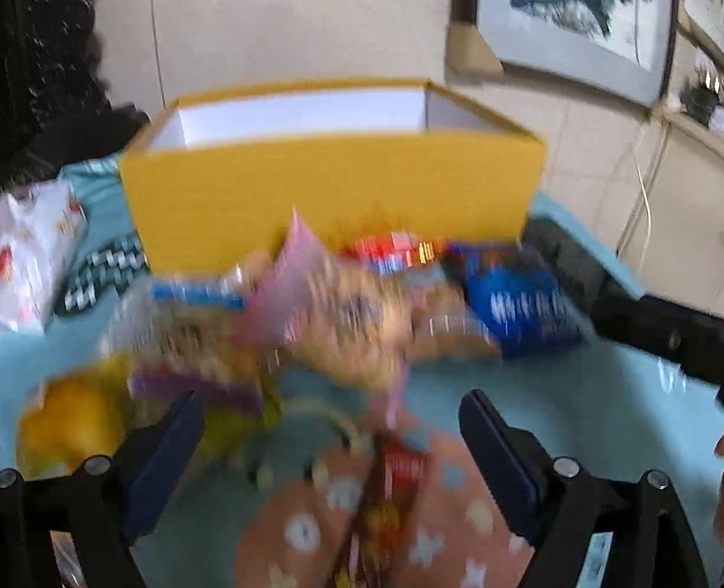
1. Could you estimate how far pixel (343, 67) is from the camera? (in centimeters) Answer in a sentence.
Along the camera's viewing axis, pixel (343, 67) is 49.8 cm out.
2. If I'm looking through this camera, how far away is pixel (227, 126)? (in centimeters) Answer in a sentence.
The estimated depth of pixel (227, 126) from the camera is 38.3 cm.
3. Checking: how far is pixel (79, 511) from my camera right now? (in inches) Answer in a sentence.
In camera coordinates, pixel (79, 511) has a depth of 1.8 in.
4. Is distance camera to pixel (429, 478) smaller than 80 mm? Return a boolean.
false
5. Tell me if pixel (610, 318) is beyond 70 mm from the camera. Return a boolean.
true
